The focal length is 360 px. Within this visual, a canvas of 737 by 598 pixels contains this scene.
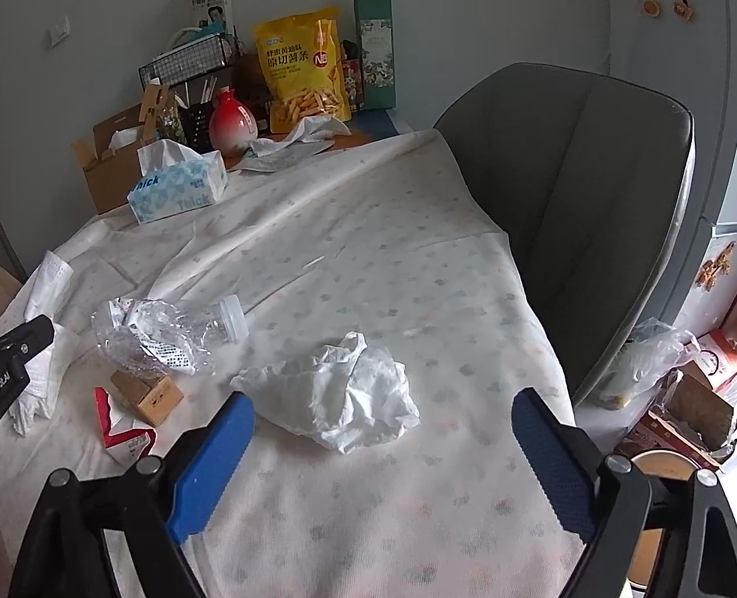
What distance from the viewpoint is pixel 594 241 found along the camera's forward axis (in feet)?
1.218

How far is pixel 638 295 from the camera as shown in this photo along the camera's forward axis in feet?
0.915

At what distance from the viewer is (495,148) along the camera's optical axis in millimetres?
525

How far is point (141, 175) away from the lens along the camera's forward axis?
0.540 m

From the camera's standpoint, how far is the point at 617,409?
33.87 inches

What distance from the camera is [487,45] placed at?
797 mm

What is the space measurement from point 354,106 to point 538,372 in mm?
822

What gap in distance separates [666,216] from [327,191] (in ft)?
1.274

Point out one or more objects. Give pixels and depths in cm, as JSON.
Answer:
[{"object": "crumpled tissue", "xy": [341, 401], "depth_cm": 17.9}]

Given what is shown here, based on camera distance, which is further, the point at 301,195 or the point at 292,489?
the point at 301,195

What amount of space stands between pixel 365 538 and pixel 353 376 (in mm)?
86

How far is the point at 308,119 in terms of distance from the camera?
60.4 centimetres

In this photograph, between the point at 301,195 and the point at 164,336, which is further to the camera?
the point at 301,195

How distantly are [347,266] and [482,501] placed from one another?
0.218 m

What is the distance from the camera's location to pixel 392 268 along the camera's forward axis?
29.9 centimetres

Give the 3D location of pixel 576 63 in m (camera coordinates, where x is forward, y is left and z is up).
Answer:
(0.791, -0.650, 0.744)

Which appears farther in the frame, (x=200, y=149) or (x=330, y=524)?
(x=200, y=149)

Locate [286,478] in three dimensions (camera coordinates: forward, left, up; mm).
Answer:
(169, 44, -96)
